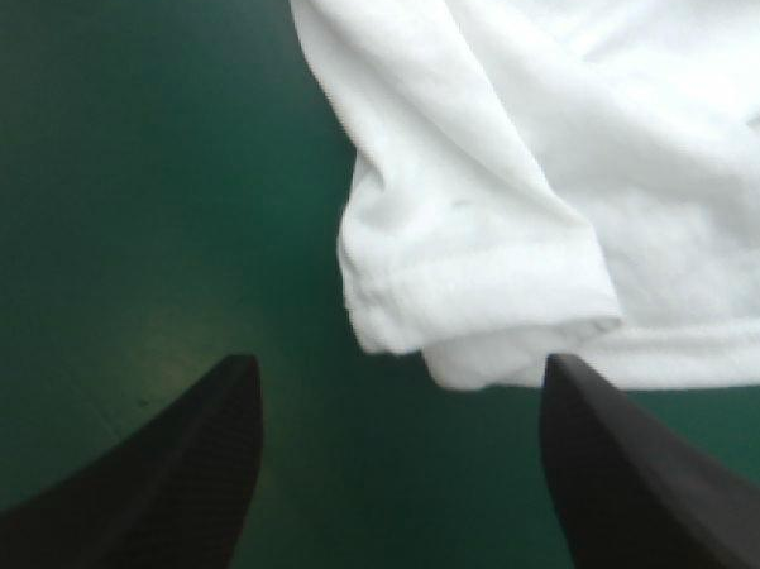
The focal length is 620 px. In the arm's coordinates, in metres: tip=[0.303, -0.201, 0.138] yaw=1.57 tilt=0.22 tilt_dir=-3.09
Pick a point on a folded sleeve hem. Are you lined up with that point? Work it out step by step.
Folded sleeve hem: pixel (487, 305)
Spot straight below the gripper: (406, 337)
Error right in the image ≈ 0.020 m
Error up in the image ≈ 0.008 m
Image right, in the arm's axes = (cos(yaw), sin(yaw)) = (cos(1.57), sin(1.57)) = (0.001, 1.000)
Image up, in the arm's axes = (-sin(yaw), cos(yaw)) = (-1.000, 0.001)
Move = error right · image right + error up · image up = 0.020 · (0.001, 1.000) + 0.008 · (-1.000, 0.001) = (-0.008, 0.020) m
New position = tip + move = (0.303, -0.201) + (-0.008, 0.020) = (0.295, -0.181) m
Distance to move = √((-0.008)² + 0.020²) = 0.022 m
Lined up (within 0.02 m)? 0.022 ≥ 0.02, so no
